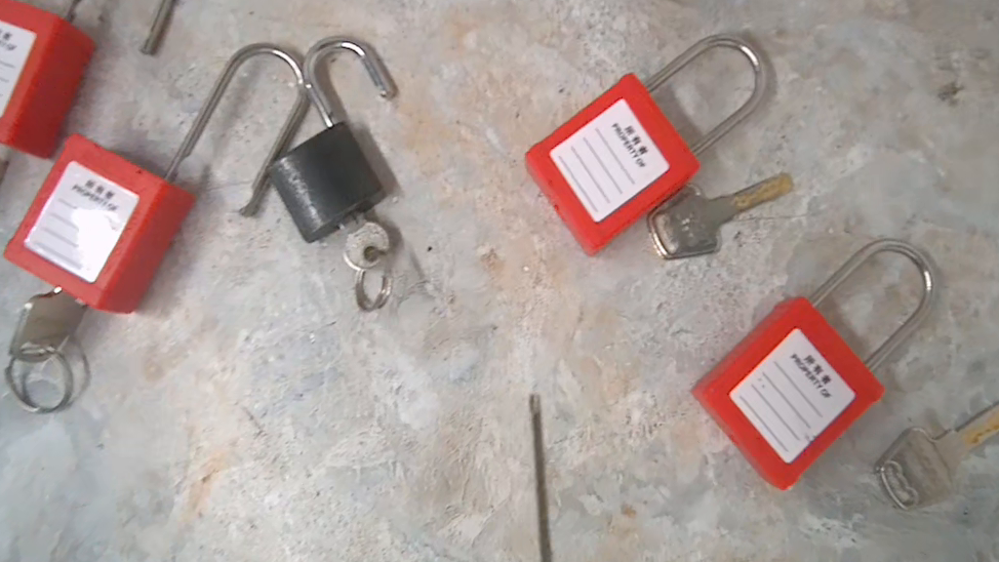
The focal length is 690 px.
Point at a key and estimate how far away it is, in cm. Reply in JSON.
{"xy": [684, 225], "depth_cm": 24.4}
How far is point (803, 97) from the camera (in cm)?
25.1
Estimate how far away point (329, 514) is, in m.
0.239
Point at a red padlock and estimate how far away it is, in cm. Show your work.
Pixel: (787, 391)
Endpoints: (783, 302), (878, 400)
Size in the image = sqrt((878 - 783)**2 + (400 - 302)**2) = 136 px
Physical size ~ 4.1 cm
Distance = focal length * physical size / size in the image = 690 * 4.1 / 136 = 20.8 cm
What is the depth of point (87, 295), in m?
0.227
